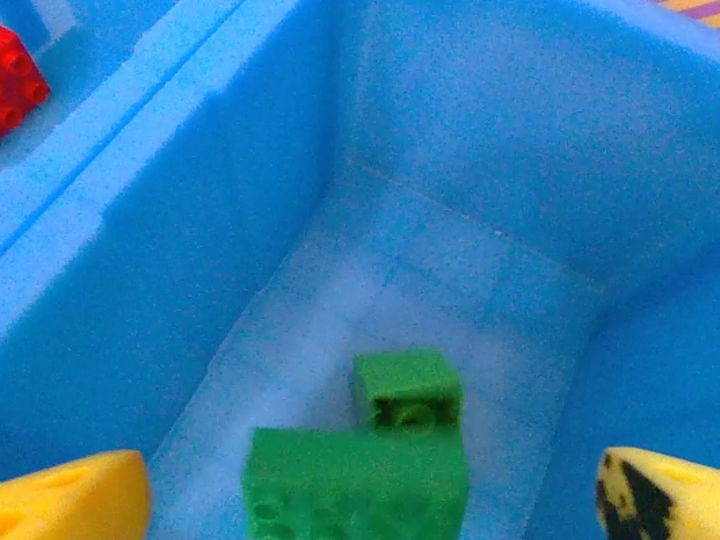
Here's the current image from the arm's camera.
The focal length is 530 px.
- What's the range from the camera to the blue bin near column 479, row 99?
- roughly 17.4 cm
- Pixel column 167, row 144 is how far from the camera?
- roughly 10.8 cm
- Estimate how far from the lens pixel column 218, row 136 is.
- roughly 12.6 cm
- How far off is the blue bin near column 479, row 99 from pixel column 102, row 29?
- roughly 18.0 cm
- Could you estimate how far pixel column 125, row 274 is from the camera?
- roughly 11.5 cm
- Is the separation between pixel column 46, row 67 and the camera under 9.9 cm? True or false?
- false
